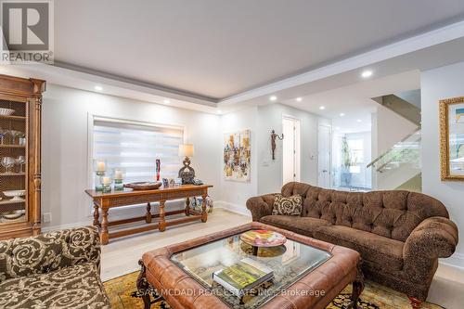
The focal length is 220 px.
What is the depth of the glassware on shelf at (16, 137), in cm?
286.9
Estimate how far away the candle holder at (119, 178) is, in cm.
353.5
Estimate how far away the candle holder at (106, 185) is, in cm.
332.7
